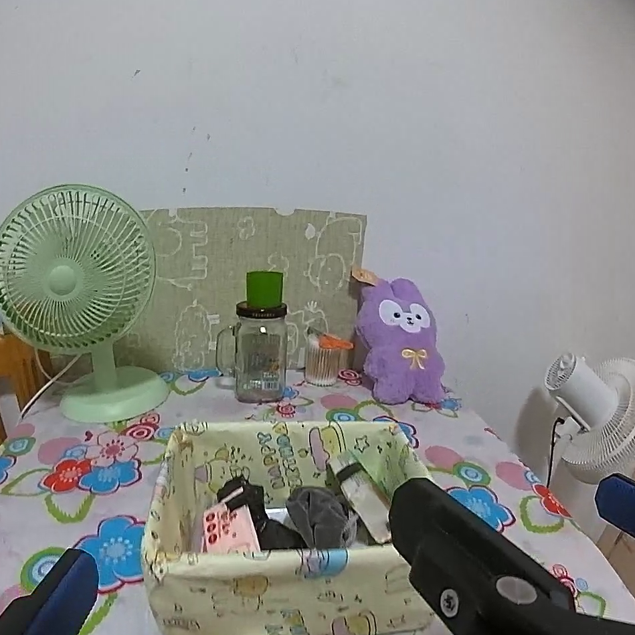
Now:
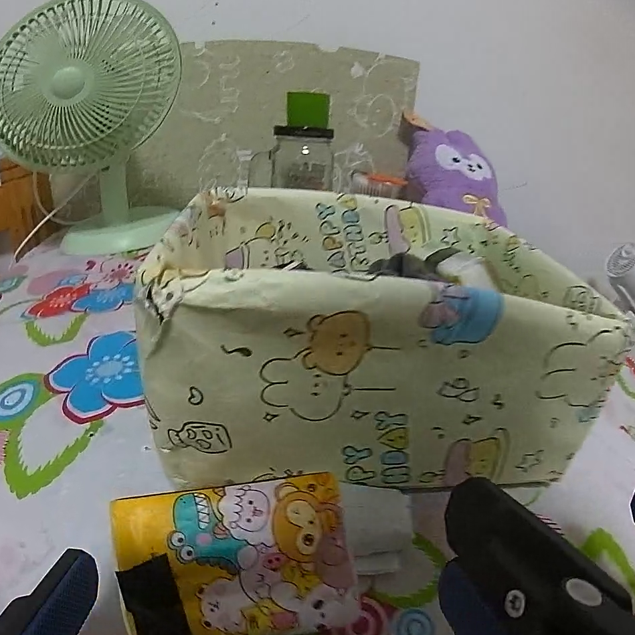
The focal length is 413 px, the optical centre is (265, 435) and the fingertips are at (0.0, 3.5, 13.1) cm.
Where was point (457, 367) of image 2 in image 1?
[326, 586]
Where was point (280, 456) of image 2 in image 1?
[228, 631]
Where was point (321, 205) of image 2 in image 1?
[261, 433]
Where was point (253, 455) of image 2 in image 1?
[212, 631]
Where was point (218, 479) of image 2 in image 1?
out of view
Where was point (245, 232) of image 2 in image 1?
[208, 455]
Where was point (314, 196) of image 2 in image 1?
[256, 426]
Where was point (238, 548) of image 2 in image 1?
out of view
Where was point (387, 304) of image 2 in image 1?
[275, 569]
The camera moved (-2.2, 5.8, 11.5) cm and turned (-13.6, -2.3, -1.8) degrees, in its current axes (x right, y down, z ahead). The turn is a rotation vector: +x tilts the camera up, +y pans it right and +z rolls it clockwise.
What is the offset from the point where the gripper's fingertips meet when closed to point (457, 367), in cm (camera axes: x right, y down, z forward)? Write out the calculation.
Same point in image 1: (326, 586)
Lens distortion: too large to triangulate
Depth ≈ 12.9 cm
Right of the camera ≈ 6.6 cm
Down from the camera ≈ -2.3 cm
Offset = (right, down, depth) - fingertips = (6.6, -2.3, 12.9) - (0.0, 3.5, 13.1) = (6.6, -5.8, -0.2) cm
If I closed now, would that point be between the fingertips? no
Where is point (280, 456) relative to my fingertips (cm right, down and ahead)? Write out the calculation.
Same point in image 1: (228, 631)
Lens distortion: too large to triangulate
Depth ≈ 15.5 cm
Right of the camera = (x - centre x) × depth / focal length = (280 - 265) × 15.5 / 413 = 0.6 cm
Down from the camera = (y - centre y) × depth / focal length = (456 - 435) × 15.5 / 413 = 0.8 cm
Offset = (right, down, depth) - fingertips = (0.6, 0.8, 15.5) - (0.0, 3.5, 13.1) = (0.6, -2.7, 2.4) cm
If I closed now, would that point be between the fingertips? no
